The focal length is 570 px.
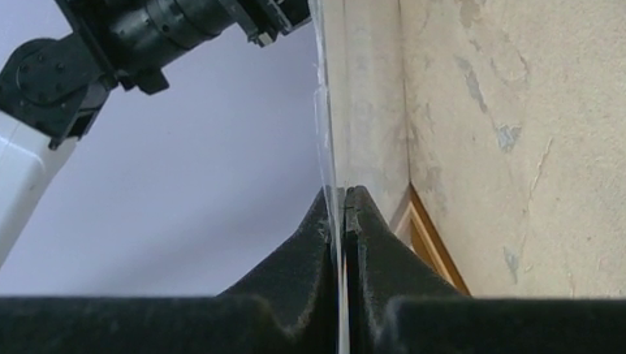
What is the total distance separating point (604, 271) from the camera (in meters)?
0.196

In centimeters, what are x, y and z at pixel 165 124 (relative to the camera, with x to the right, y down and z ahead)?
(-16.4, -6.0, 64.4)

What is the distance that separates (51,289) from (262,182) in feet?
0.973

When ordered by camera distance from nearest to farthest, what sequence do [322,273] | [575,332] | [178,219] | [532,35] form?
[575,332]
[322,273]
[532,35]
[178,219]

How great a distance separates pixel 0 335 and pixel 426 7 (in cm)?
31.7

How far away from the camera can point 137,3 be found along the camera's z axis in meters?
0.401

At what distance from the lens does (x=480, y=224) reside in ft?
1.038

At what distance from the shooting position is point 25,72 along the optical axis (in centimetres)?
40.5

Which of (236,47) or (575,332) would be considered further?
(236,47)

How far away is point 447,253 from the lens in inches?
15.89

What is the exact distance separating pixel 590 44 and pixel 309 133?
51.8 centimetres

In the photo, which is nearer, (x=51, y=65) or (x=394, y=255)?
(x=394, y=255)

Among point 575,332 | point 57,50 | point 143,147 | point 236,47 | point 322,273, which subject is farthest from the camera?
point 143,147

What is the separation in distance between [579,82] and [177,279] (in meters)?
0.667

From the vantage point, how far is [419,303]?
34 mm

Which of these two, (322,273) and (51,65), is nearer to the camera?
(322,273)

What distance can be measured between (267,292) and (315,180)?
0.641 meters

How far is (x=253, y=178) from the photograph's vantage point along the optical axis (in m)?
0.703

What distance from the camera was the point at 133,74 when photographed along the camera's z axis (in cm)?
43.4

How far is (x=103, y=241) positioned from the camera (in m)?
0.714

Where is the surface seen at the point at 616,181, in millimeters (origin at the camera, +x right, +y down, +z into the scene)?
(97, 2, 175)

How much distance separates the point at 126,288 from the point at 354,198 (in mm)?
693

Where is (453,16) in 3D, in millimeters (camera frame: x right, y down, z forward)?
(73, -83, 282)
